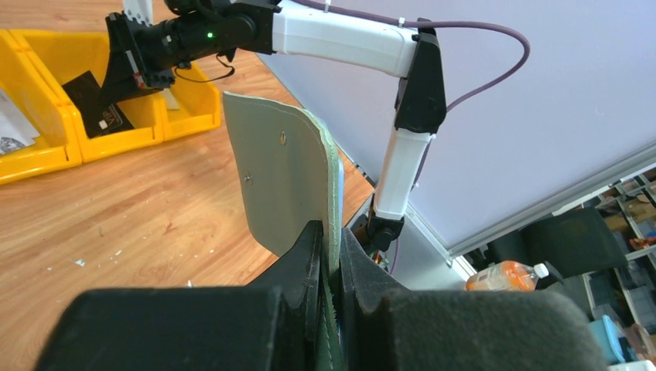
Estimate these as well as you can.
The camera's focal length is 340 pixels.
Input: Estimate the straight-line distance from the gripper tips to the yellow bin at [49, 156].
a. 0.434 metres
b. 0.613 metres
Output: a. 0.434 metres
